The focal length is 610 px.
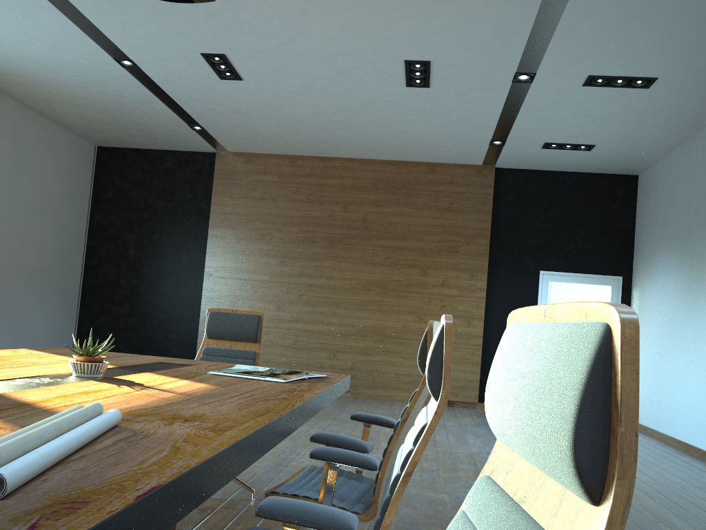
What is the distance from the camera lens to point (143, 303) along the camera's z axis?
32.6 ft

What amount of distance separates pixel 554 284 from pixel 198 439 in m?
8.62

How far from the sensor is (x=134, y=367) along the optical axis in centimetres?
289

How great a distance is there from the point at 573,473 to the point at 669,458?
6635 mm

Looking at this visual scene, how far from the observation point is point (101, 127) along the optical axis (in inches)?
358

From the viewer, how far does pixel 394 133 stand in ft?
27.0

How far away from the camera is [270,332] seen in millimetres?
9566

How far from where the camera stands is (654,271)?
8.25 metres

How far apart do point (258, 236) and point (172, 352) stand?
2.34 metres

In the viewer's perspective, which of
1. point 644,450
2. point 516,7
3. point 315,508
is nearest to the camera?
point 315,508

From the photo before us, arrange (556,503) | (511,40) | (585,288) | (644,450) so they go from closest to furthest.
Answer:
(556,503), (511,40), (644,450), (585,288)

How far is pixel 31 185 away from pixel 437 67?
601 centimetres

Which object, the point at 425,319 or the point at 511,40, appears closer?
the point at 511,40

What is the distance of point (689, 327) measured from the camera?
705cm

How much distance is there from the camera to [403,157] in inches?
368

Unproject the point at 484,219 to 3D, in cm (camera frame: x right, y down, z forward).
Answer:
(200, -112, 931)

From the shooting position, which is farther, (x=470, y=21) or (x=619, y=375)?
(x=470, y=21)

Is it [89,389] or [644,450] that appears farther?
[644,450]

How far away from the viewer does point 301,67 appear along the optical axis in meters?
6.35

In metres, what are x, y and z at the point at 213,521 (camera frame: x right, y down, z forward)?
(-0.73, 1.19, 3.19)

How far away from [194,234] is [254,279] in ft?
4.22

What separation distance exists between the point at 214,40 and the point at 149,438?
5.44m

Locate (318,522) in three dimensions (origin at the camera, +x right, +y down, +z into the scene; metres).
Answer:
(-0.07, 0.48, 1.27)
